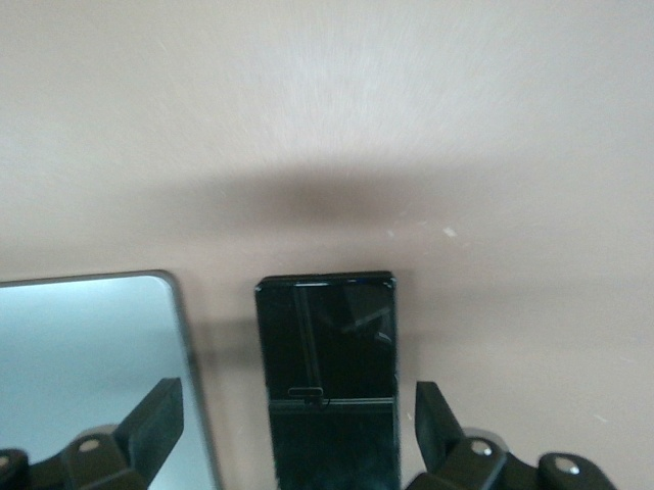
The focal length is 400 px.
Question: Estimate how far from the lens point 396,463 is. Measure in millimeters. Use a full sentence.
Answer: Along the camera's viewing axis, point 396,463 is 214 mm out.

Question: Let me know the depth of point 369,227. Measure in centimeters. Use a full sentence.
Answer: Point 369,227 lies at roughly 20.3 cm from the camera.

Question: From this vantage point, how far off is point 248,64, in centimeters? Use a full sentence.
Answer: The camera is separated from point 248,64 by 18.7 cm.

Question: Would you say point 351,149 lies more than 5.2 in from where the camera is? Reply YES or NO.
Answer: YES.

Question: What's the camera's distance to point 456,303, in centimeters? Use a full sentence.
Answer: Point 456,303 is at a depth of 21.1 cm.

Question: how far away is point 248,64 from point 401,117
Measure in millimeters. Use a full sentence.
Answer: The straight-line distance between point 401,117 and point 248,64 is 77 mm.

